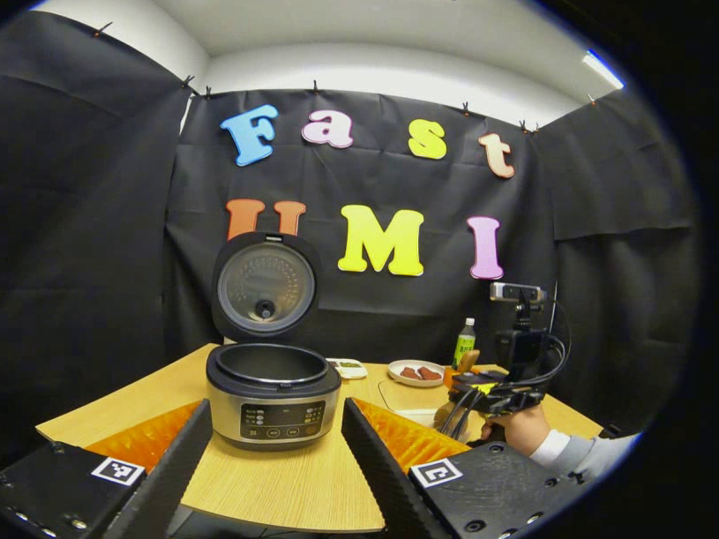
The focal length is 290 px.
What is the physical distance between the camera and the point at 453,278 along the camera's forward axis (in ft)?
3.50

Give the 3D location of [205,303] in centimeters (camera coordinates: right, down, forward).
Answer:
(-58.4, 14.7, 95.4)

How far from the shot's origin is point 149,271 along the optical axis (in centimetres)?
86.4

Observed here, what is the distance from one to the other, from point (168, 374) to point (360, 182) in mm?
1001

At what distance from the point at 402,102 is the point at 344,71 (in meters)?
0.42

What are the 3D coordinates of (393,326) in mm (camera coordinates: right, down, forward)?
(136, 240, 1033)

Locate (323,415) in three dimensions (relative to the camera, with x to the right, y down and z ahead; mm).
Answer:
(-41, 242, 361)

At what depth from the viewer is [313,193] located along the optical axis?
1050mm

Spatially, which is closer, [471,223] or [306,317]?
[306,317]

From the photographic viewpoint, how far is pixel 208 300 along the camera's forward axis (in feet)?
3.14

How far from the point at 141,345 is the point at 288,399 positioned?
2.923 ft

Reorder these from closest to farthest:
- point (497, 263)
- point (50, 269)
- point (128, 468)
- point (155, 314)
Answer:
point (128, 468) < point (50, 269) < point (155, 314) < point (497, 263)

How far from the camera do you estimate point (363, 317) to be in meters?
1.02

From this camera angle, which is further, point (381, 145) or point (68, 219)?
point (381, 145)

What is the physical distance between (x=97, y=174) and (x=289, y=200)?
0.75 metres

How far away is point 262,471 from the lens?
0.28 meters

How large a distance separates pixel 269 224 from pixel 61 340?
2.983ft

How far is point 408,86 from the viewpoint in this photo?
47.19 inches

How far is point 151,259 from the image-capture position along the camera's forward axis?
874mm

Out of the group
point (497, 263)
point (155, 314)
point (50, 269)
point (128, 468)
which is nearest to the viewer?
point (128, 468)

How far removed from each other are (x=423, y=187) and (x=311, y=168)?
46.0cm

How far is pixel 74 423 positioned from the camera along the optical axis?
196 mm

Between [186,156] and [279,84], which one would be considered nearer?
[186,156]
